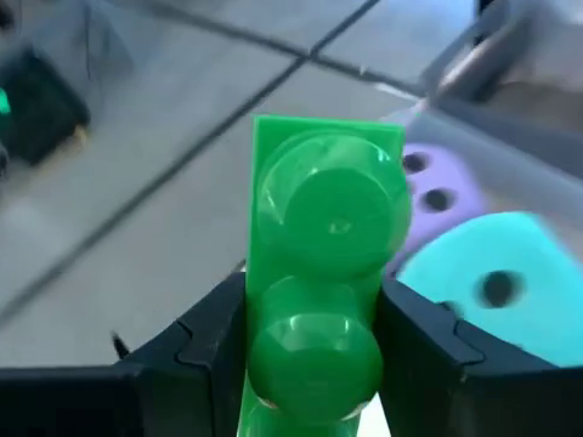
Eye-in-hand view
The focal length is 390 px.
- farther from viewpoint the purple die @ (442, 192) vs the teal die @ (513, 291): the purple die
- the spot at pixel (413, 364) z-depth: 73 millimetres
- the spot at pixel (230, 39) to the spot at pixel (171, 274) depth separation: 981 millimetres
- the spot at pixel (154, 159) vs the green brick @ (327, 231) farther: the spot at pixel (154, 159)
- depth reading for the spot at pixel (204, 171): 1790 millimetres
- the teal die @ (513, 291) / the purple die @ (442, 192) distance: 72 millimetres
- range to the spot at pixel (354, 392): 78 millimetres
